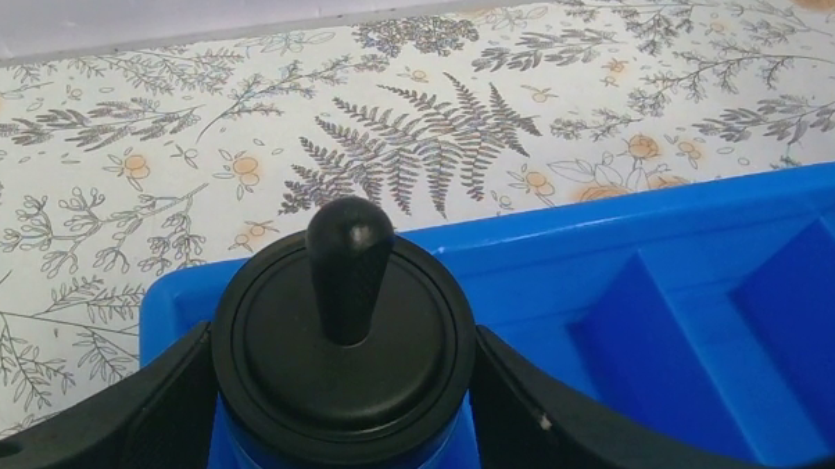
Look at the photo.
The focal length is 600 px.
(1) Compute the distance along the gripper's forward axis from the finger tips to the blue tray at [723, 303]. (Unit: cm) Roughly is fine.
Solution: 8 cm
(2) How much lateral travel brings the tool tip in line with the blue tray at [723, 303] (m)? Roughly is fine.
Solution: right 0.17 m
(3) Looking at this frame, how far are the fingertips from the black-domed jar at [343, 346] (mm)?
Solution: 32 mm
